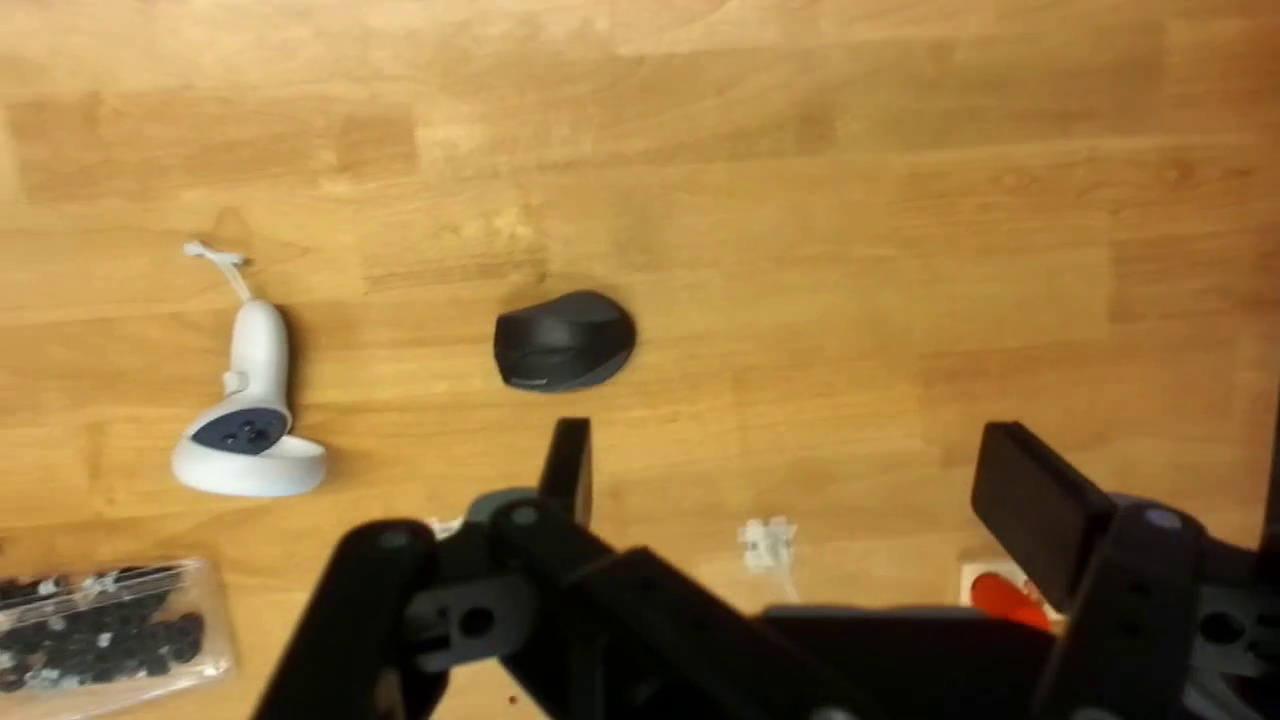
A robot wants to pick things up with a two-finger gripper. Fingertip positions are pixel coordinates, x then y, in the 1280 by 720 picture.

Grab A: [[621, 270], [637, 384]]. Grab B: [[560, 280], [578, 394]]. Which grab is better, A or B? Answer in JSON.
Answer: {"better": "B", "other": "slips"}

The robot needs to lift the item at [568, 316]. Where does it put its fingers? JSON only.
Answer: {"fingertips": [[550, 283], [583, 397]]}

